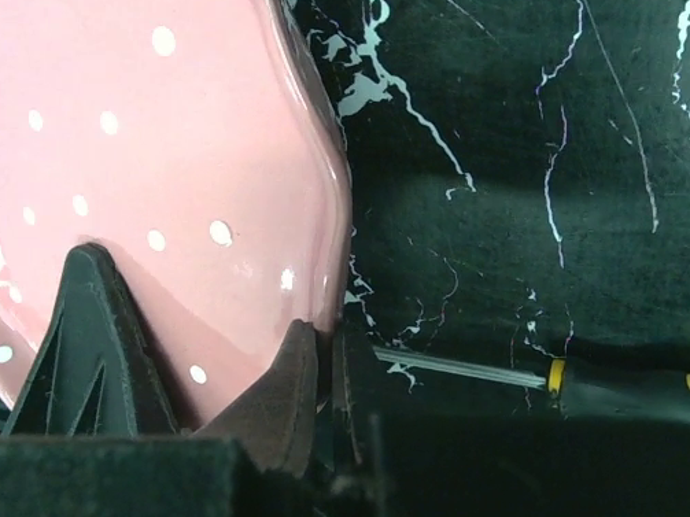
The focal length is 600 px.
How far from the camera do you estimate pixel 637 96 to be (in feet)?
0.531

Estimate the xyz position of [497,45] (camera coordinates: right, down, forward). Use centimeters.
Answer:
(4.3, -6.0, 16.8)

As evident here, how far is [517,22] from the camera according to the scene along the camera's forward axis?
16.3 centimetres

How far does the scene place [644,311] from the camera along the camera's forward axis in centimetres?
19.5

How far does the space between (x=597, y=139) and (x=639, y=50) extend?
2.6 centimetres

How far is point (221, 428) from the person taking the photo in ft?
0.266

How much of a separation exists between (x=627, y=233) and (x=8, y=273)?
0.706ft

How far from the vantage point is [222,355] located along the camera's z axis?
175mm

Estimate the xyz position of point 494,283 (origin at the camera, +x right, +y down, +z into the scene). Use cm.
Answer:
(5.2, 0.9, 21.0)

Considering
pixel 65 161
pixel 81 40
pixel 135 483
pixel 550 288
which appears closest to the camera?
pixel 135 483

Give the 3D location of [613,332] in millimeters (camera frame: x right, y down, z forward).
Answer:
(92, 25, 203)

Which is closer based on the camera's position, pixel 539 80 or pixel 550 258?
pixel 539 80

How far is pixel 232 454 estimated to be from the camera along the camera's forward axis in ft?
0.128

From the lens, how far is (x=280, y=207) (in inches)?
5.74

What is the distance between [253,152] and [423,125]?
2.62 inches

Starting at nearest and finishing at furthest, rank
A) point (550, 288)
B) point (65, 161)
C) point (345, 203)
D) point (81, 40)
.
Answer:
point (345, 203) → point (81, 40) → point (65, 161) → point (550, 288)

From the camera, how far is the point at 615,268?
0.191 m

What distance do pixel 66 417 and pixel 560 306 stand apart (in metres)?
0.168

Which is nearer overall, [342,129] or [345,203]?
[345,203]

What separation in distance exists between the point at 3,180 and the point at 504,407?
0.203 metres

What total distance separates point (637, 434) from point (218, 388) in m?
0.159

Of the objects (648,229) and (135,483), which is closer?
(135,483)

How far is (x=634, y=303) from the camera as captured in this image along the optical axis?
0.195m
